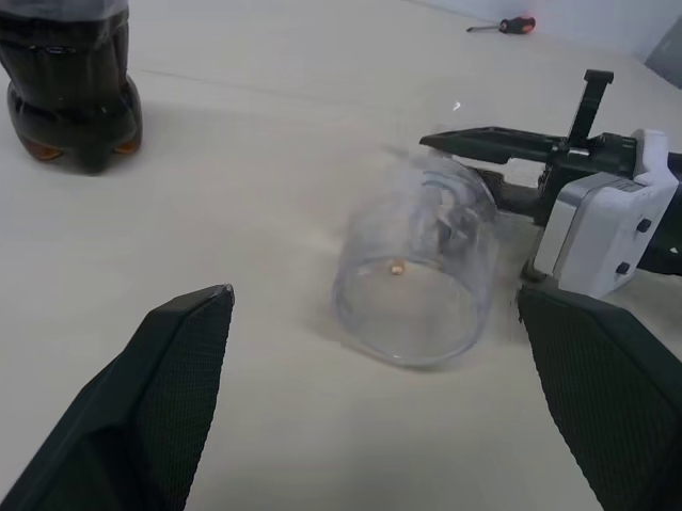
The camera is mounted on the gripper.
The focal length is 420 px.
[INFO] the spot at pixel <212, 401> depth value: 9cm
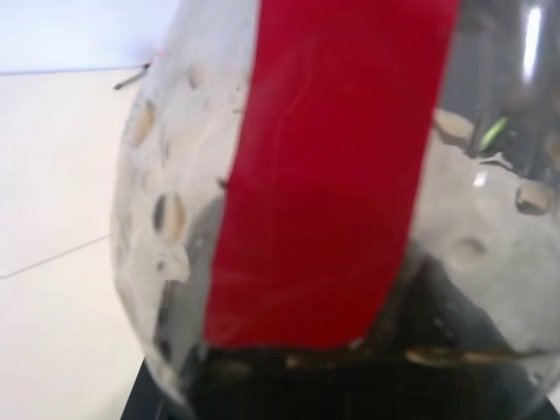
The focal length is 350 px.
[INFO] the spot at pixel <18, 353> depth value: 19cm
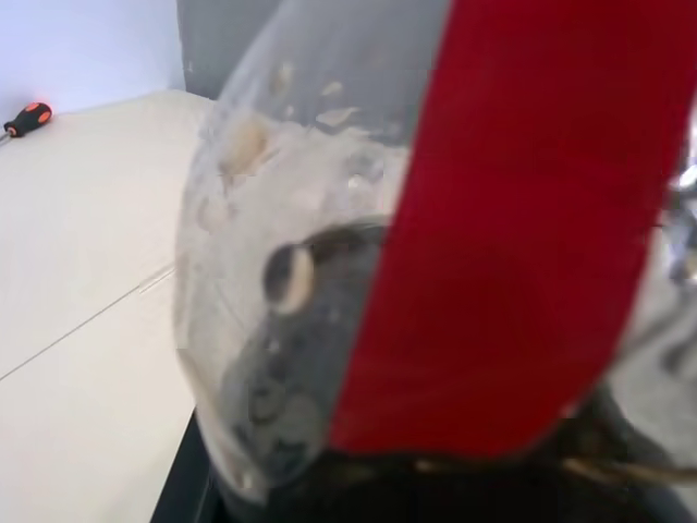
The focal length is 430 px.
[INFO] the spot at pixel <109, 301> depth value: 30cm
